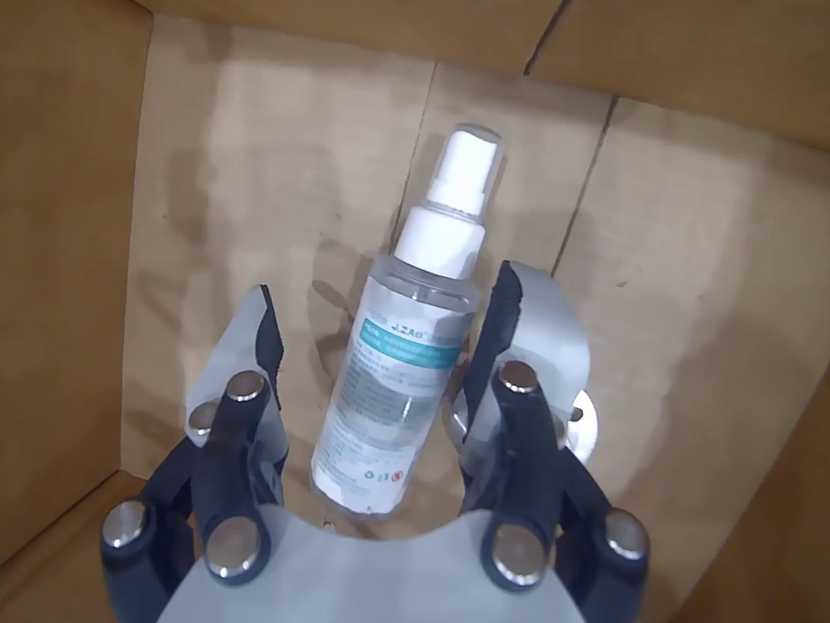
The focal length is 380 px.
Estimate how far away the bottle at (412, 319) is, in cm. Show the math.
True size ≈ 3.6 cm
Edges: (360, 301), (464, 337)
Apparent size = √((464 - 360)² + (337 - 301)²) = 110 px
Distance = focal length · true size / apparent size = 380 · 3.6 / 110 = 12.4 cm
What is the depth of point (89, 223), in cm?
15.7
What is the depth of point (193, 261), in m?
0.165
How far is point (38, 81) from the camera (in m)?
0.122
